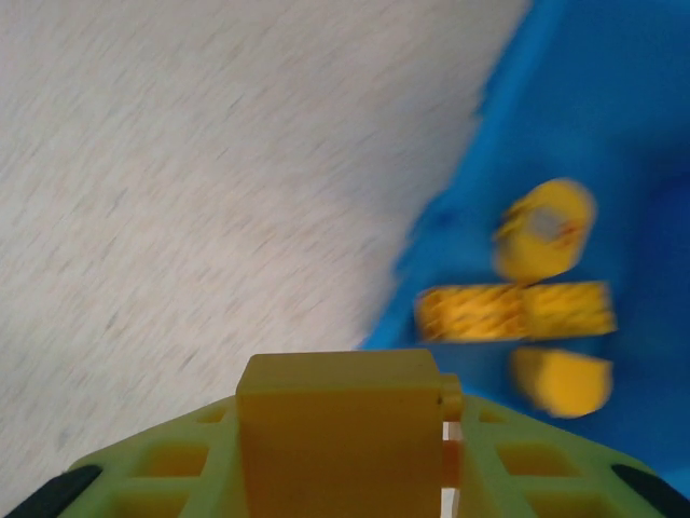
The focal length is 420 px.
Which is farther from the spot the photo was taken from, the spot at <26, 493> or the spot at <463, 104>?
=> The spot at <463, 104>.
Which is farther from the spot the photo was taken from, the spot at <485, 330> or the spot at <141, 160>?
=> The spot at <141, 160>.
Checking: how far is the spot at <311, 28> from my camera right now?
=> Approx. 32cm.
